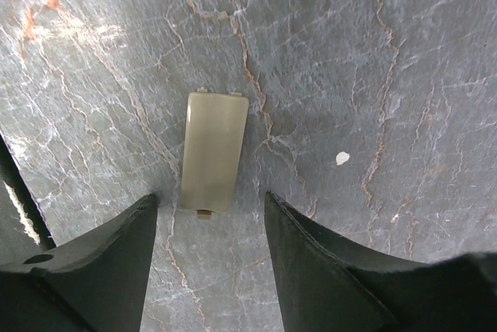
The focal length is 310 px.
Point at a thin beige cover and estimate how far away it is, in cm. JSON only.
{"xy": [217, 110], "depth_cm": 12.3}
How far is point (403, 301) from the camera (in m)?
0.046
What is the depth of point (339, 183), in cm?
14.8
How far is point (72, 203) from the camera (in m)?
0.154
